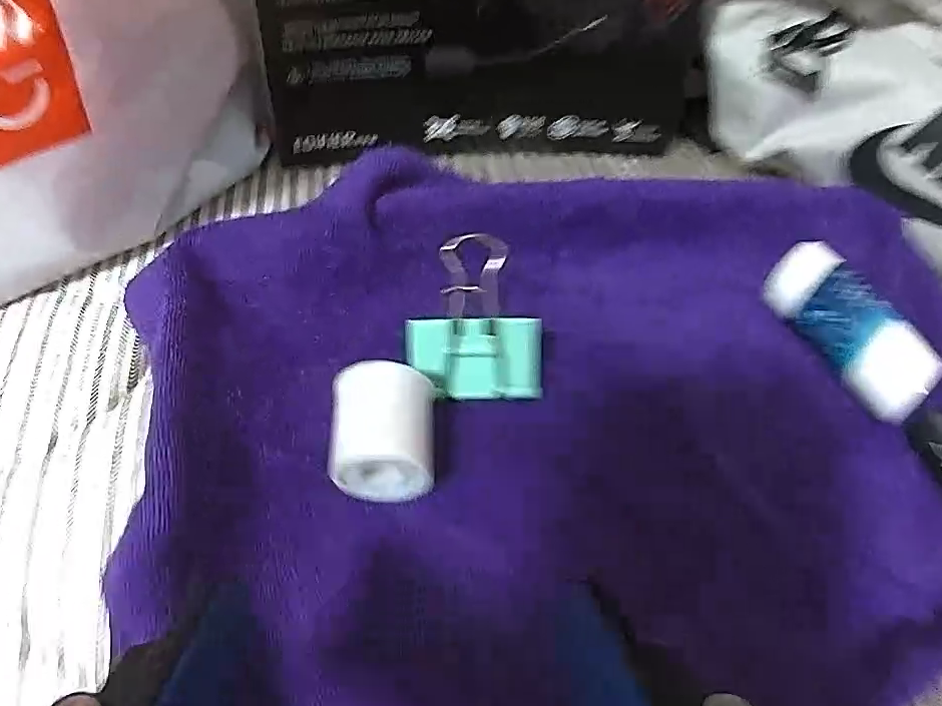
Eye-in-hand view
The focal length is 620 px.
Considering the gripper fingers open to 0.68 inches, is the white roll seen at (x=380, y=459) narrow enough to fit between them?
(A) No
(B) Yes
(A) No
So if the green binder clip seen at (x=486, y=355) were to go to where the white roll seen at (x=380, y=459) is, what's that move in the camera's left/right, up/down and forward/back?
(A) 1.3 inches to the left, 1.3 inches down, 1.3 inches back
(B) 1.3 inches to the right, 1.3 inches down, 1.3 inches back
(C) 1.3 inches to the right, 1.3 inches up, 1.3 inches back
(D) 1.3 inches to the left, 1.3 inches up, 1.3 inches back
(A) 1.3 inches to the left, 1.3 inches down, 1.3 inches back
